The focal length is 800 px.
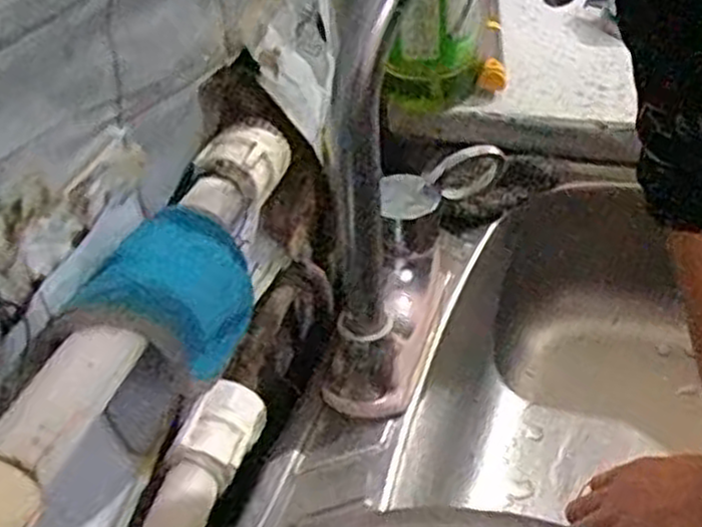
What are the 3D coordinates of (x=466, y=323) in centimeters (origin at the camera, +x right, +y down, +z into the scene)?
(10.2, 5.0, 66.7)

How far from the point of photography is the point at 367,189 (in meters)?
0.416

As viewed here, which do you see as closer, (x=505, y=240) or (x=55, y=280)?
(x=55, y=280)

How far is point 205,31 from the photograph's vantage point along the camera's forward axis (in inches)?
15.85

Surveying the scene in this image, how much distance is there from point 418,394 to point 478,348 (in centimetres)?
16.1

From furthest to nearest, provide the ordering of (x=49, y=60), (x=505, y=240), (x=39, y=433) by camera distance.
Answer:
(x=505, y=240)
(x=49, y=60)
(x=39, y=433)

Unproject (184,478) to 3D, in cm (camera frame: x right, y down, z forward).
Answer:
(-7.3, 10.0, 39.6)

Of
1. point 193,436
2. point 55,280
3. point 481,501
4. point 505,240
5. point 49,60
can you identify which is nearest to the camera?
point 49,60

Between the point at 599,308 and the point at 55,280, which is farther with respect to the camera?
the point at 599,308

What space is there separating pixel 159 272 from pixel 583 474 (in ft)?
1.380

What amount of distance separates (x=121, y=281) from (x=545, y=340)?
0.459 meters

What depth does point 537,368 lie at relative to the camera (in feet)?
2.330

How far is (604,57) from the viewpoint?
768 mm

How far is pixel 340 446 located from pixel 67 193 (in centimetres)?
22.8

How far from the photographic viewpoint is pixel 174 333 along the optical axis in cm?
36.7

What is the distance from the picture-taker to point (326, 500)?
472 mm

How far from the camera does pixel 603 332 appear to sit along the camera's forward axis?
2.374 ft

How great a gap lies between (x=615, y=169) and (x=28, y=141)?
0.488m

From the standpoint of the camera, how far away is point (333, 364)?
512 mm

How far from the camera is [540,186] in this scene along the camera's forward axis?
66.4 cm

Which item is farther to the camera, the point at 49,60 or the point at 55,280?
the point at 55,280

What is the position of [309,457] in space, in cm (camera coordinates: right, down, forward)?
(-2.0, 11.5, 49.2)
